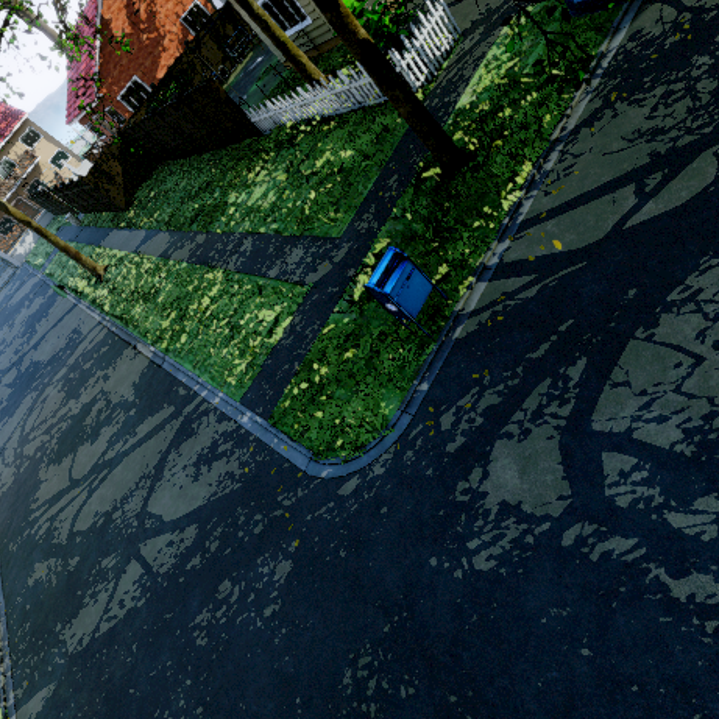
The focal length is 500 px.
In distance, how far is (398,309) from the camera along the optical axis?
7.06m

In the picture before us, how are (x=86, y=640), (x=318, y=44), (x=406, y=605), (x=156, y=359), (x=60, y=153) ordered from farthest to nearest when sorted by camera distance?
(x=60, y=153), (x=318, y=44), (x=156, y=359), (x=86, y=640), (x=406, y=605)

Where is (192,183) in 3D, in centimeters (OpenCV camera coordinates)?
(-671, -718, 2043)

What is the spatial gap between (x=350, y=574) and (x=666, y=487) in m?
3.77

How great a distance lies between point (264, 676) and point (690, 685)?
15.7ft

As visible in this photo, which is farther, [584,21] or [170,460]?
[170,460]

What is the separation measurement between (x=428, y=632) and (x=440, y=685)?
482 mm

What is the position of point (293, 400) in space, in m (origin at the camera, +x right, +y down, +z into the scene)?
(-1.13, 0.70, 8.87)

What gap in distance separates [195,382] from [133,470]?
2.36 m

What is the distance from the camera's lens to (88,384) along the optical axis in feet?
55.1

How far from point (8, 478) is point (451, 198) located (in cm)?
1706

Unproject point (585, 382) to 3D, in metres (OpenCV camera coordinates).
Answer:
(2.54, 0.26, 5.48)

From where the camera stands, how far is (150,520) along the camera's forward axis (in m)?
10.0

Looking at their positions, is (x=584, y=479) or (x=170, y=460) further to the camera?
(x=170, y=460)

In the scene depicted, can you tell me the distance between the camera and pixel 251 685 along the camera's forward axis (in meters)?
6.47

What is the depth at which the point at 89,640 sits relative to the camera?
934cm

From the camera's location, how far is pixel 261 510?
8024 mm

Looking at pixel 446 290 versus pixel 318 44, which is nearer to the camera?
pixel 446 290

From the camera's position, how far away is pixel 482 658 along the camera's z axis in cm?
482

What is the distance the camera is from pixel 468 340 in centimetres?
694

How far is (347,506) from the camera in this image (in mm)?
6900

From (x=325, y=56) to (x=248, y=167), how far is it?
5174 mm

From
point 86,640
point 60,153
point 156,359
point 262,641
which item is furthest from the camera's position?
point 60,153
